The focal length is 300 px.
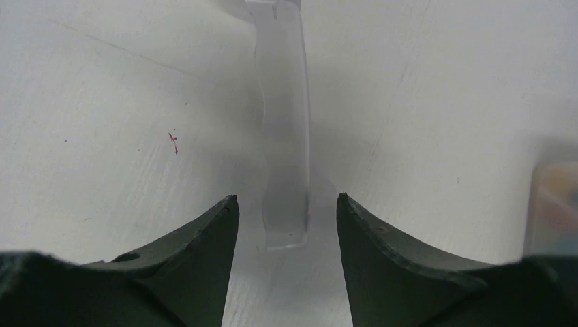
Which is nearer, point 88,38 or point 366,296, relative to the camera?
point 366,296

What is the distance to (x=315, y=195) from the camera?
16.6 centimetres

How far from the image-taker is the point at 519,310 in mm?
36

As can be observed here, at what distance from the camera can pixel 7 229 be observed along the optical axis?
0.163m

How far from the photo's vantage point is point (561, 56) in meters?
0.167

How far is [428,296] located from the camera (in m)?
0.052

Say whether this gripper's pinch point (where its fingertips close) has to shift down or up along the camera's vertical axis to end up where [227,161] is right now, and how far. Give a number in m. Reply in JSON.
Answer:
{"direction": "up", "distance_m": 0.020}

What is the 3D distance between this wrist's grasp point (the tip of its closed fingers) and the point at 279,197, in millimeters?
17

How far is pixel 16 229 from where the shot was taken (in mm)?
163

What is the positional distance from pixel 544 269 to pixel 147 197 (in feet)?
0.561

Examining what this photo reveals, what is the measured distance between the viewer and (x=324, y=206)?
0.545 ft

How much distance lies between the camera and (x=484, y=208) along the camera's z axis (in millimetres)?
167

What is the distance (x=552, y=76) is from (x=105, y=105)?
10.05 inches

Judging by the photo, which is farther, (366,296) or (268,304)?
(268,304)

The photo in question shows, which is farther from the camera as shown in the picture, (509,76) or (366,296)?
(509,76)

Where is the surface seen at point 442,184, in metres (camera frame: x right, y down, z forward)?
(0.087, 0.011, 0.167)

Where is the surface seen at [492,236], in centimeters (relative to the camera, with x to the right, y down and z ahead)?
(11.6, 4.0, 16.7)

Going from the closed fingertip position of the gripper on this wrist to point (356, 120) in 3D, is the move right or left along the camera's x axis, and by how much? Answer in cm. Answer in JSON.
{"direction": "right", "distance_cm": 4.0}

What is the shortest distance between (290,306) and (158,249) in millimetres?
108

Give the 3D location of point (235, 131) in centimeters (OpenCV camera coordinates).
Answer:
(-3.0, -2.0, 16.6)

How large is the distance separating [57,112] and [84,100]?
1.7cm

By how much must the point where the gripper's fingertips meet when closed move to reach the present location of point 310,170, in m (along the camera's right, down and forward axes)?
(0.013, -0.015, 0.017)

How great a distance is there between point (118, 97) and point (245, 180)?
0.087 m

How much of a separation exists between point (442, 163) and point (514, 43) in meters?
0.081

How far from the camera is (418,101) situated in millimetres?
167
